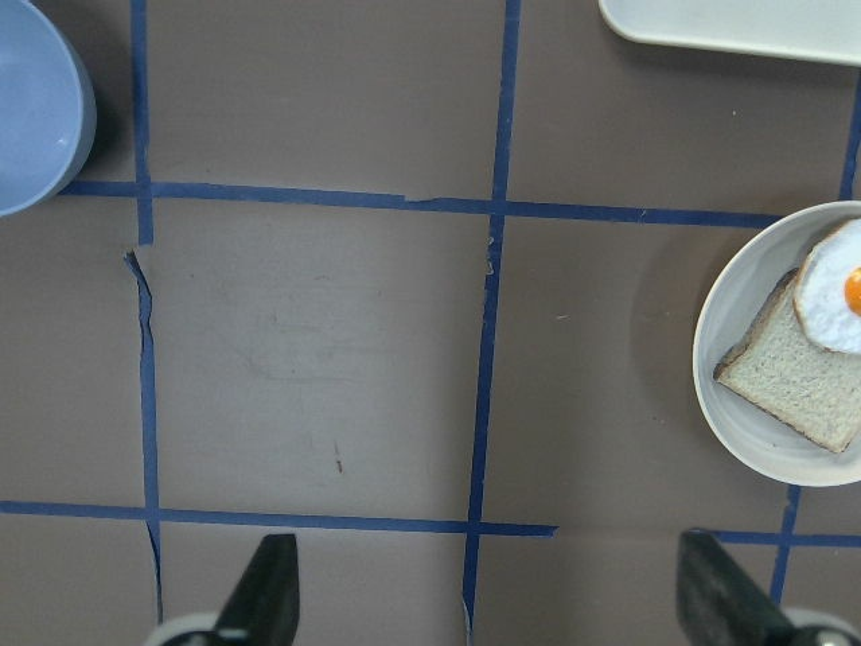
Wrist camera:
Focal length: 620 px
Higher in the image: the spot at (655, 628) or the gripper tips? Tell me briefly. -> In the image, the gripper tips appear higher than the spot at (655, 628).
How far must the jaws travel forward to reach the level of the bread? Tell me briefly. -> 27.8 cm in the pointing direction.
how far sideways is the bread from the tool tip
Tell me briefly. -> Something like 24.5 cm to the right.
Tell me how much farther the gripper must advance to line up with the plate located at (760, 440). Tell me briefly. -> Approx. 29.1 cm.
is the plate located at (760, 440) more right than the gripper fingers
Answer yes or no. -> Yes.
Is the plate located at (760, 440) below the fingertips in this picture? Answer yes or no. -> No.
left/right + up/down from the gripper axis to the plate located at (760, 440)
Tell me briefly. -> It's 22.4 cm to the right and 6.0 cm down.
